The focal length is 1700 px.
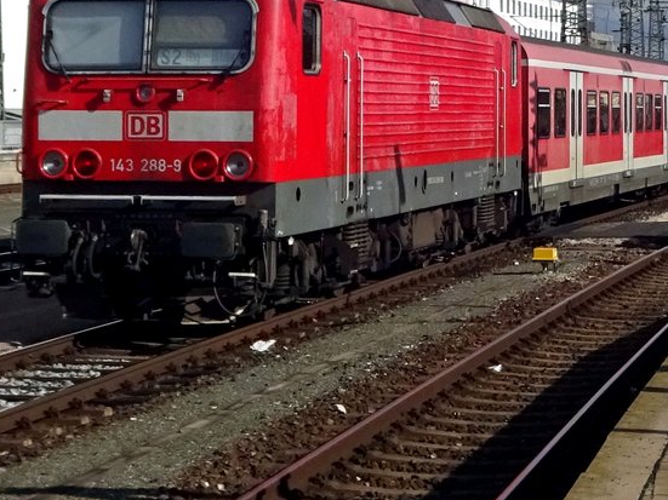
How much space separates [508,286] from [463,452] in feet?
32.9

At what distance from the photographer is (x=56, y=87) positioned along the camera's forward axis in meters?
15.0

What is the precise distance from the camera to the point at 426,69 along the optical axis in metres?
19.6

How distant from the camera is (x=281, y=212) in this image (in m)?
14.8

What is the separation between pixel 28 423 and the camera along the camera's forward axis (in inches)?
449

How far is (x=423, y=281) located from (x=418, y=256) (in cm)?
77

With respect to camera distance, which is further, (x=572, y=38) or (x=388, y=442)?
(x=572, y=38)

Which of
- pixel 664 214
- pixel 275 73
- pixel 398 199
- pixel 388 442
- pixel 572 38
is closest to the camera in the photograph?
pixel 388 442

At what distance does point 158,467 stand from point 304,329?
641 cm

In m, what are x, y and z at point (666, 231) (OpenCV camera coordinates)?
(5.90, -0.33, 30.67)

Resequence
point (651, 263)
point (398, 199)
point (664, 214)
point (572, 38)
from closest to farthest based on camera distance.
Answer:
point (398, 199) < point (651, 263) < point (664, 214) < point (572, 38)

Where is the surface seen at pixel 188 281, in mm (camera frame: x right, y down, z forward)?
(-1283, 279, 14957)

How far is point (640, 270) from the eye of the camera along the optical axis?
23.3 metres

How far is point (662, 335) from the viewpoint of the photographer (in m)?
16.3

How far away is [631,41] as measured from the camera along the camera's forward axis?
61.2 metres

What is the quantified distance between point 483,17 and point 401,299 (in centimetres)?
560

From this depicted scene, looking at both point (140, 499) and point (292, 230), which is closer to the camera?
point (140, 499)

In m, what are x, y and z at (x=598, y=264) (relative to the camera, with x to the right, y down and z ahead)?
(3.73, 0.20, 24.29)

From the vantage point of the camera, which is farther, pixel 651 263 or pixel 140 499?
pixel 651 263

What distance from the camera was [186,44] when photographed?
1479 cm

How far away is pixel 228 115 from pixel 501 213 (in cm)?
1114

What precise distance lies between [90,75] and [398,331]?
4053 mm

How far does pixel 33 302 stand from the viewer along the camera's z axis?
19022 millimetres
